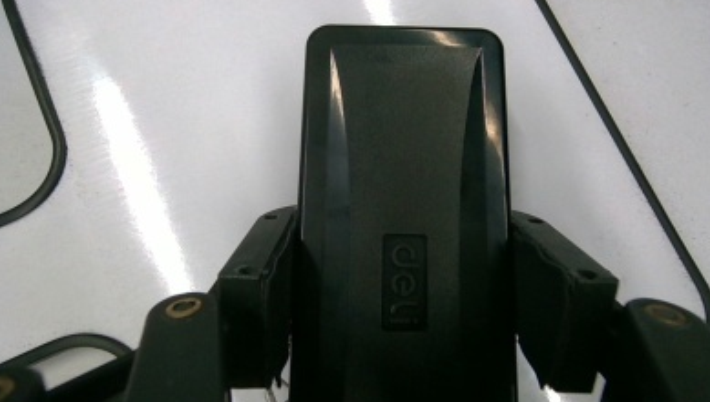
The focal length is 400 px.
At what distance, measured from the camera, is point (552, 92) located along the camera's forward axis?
132 millimetres

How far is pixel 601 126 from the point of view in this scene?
13.1 cm

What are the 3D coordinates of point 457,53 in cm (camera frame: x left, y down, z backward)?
(-2.2, -3.1, -8.4)

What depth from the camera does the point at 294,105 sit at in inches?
4.94

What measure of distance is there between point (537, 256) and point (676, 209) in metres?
0.096

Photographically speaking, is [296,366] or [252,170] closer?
[296,366]

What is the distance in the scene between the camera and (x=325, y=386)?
0.074m

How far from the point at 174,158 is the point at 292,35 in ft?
0.178

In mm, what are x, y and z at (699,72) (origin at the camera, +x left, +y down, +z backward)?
(-124, -46, -141)

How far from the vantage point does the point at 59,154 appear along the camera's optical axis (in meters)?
0.119

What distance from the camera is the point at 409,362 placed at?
73 mm

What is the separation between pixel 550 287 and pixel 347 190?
0.133 feet

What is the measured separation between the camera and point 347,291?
0.075 m

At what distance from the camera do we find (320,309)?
0.076 m

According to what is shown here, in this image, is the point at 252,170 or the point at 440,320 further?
the point at 252,170

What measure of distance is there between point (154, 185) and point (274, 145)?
3.8 centimetres

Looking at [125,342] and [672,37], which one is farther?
[672,37]
